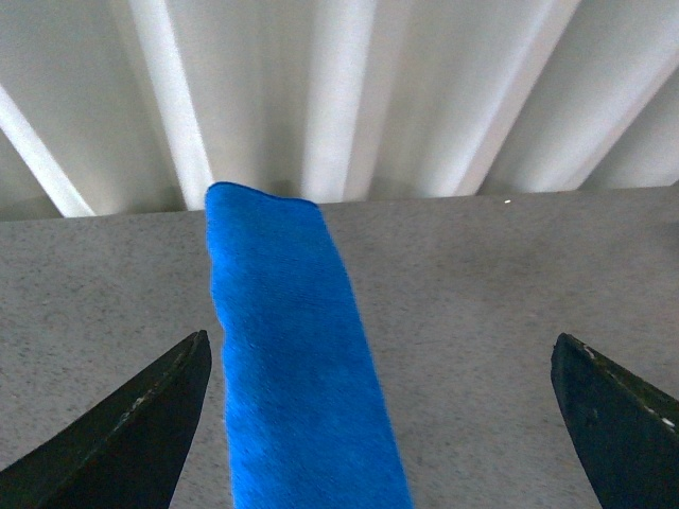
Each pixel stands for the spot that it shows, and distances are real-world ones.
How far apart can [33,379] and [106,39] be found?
0.981 feet

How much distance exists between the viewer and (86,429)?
6.8 centimetres

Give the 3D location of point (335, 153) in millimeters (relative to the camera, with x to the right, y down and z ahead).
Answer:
(-3, -118, 463)

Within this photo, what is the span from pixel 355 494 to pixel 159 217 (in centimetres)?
38.3

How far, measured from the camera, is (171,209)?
52.0 cm

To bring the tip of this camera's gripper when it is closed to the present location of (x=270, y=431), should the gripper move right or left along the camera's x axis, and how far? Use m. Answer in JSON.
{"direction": "left", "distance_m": 0.046}

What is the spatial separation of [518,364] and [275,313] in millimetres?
277

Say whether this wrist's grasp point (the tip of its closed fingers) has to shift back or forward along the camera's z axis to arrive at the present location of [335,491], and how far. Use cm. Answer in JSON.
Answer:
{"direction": "forward", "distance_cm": 11.5}

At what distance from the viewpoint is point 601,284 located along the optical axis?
50.0 cm

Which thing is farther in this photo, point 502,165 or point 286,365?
point 502,165

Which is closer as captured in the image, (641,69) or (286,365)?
(286,365)

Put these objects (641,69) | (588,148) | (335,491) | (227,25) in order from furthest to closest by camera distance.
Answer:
(588,148) > (641,69) > (227,25) > (335,491)

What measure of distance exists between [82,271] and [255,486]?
0.327m

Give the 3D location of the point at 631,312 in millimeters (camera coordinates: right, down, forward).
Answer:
(336, 59, 481)

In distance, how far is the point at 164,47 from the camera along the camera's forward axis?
12.80 inches

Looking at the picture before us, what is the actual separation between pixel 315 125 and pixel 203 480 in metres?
0.345

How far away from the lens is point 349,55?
0.368 m

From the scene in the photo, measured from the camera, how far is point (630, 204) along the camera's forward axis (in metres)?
0.598

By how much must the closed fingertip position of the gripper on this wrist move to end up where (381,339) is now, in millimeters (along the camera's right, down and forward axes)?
(33, 58, 321)

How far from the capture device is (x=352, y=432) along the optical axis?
23.9cm

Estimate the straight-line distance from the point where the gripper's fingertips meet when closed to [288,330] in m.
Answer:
0.172

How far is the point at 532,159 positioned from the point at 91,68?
0.512 m

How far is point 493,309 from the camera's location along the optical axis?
46.1 cm

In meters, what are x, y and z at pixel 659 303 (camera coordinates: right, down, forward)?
(0.377, 0.051, 0.494)

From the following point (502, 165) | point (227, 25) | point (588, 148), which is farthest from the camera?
point (502, 165)

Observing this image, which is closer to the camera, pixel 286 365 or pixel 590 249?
pixel 286 365

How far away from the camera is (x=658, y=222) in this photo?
1.909 ft
